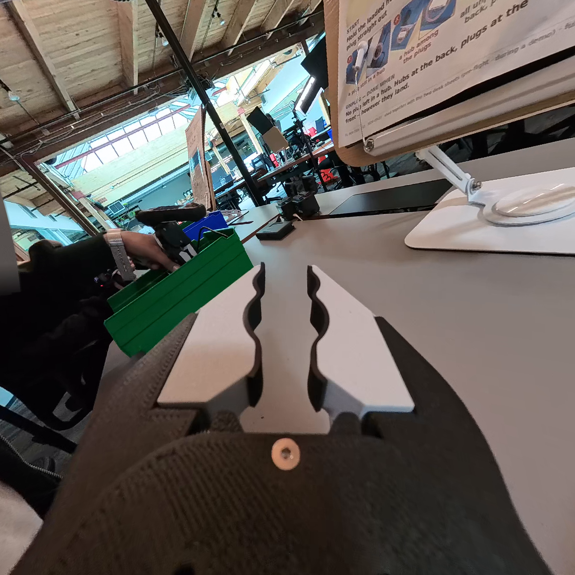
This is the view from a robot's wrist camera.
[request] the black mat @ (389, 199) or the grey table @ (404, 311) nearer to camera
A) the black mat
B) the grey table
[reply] B)
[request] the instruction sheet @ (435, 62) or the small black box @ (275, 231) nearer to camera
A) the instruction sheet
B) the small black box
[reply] A)
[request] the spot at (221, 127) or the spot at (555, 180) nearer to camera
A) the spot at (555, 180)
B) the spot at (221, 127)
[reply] A)
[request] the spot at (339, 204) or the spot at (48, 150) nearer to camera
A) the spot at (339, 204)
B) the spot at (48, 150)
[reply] A)
